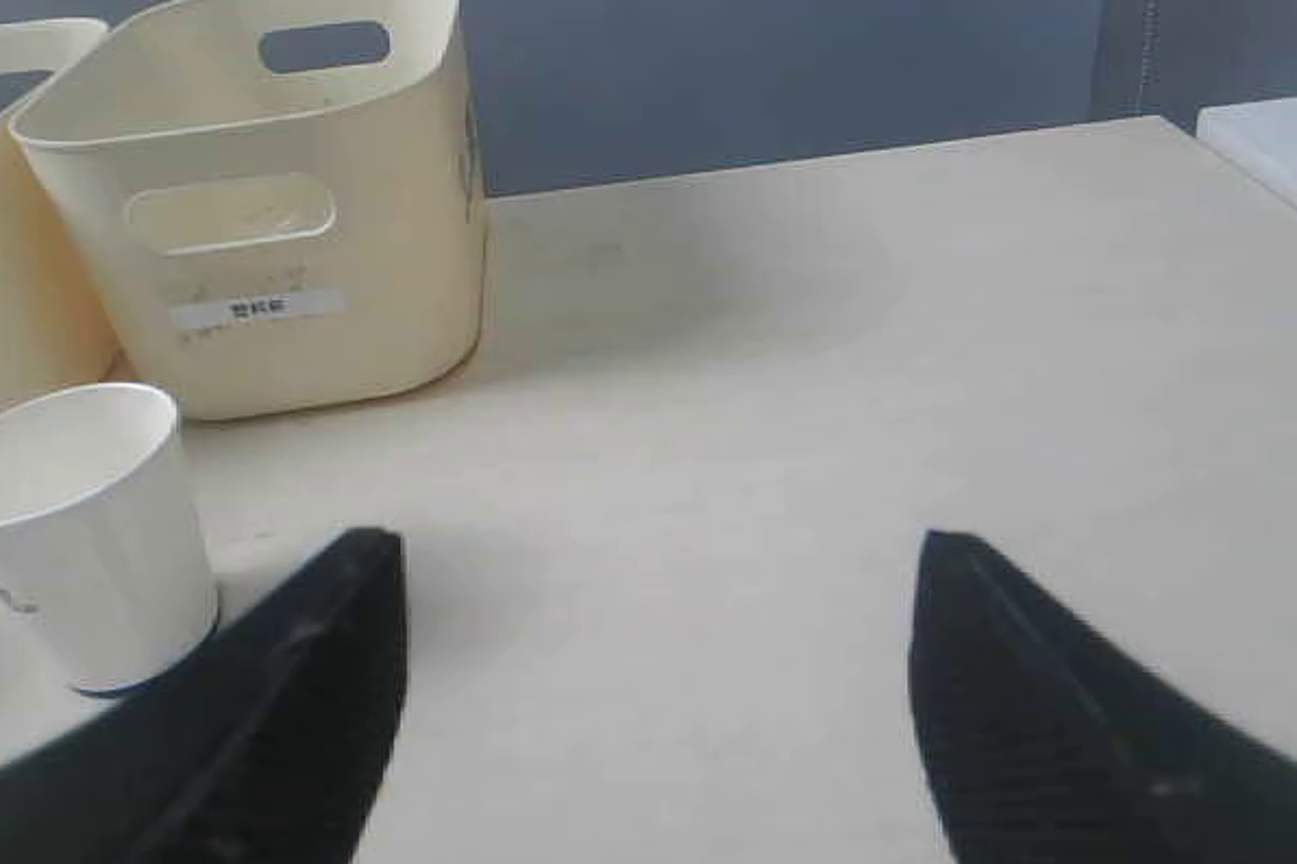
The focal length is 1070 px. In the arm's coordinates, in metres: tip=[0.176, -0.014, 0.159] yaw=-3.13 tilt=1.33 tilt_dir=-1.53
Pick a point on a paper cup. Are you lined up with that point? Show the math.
Paper cup: at (96, 527)
Going straight down, the gripper lands: below the image
Error right in the image ~ -0.181 m
Error up in the image ~ 0.149 m
Image right, in the arm's axes = (cos(yaw), sin(yaw)) = (cos(-3.13), sin(-3.13)) = (-1.000, -0.012)
Image up, in the arm's axes = (-sin(yaw), cos(yaw)) = (0.012, -1.000)
Move = error right * image right + error up * image up = -0.181 * (-1.000, -0.012) + 0.149 * (0.012, -1.000) = (0.183, -0.147) m
New position = tip + move = (0.176, -0.014) + (0.183, -0.147) = (0.359, -0.161) m
Distance to move = sqrt(0.183**2 + (-0.147)**2) = 0.235 m
Lined up (within 0.02 m)? 0.235 >= 0.02, so no
